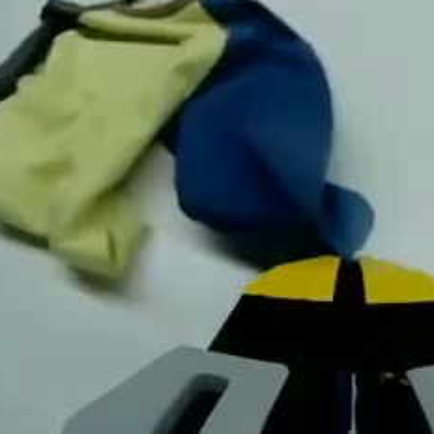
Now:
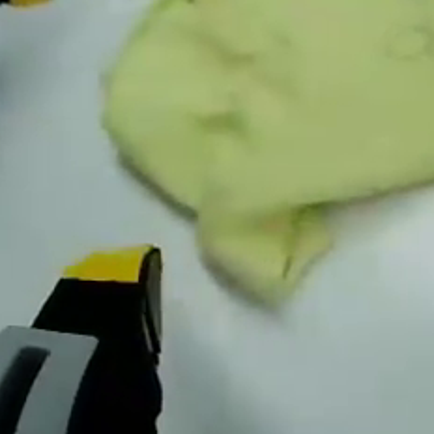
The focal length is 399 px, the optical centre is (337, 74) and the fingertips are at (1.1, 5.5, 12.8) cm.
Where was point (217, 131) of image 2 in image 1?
[59, 178]
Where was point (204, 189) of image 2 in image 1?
[50, 217]
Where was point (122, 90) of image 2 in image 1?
out of view
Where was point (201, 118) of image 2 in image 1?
[43, 171]
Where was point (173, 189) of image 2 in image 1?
[39, 226]
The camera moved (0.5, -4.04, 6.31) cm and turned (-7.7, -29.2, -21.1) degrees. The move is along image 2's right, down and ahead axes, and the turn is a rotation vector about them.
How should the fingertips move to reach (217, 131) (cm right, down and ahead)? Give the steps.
Match in image 1: (59, 178)
Lens distortion: too large to triangulate
Depth by eye ≈ 21.3 cm
Right of the camera ≈ -6.7 cm
Down from the camera ≈ 3.2 cm
From the fingertips = (right, down, depth) - fingertips = (-6.7, 3.2, 21.3) - (1.1, 5.5, 12.8) = (-7.8, -2.3, 8.5) cm
Would closing now pinch that exact spot? no
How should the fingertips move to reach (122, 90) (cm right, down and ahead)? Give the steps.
Match in image 1: out of view, so can't triangulate
Depth by eye ≈ 22.3 cm
Right of the camera ≈ -13.5 cm
Down from the camera ≈ 1.0 cm
From the fingertips = (right, down, depth) - fingertips = (-13.5, 1.0, 22.3) - (1.1, 5.5, 12.8) = (-14.6, -4.5, 9.5) cm
Would closing now pinch that exact spot? no
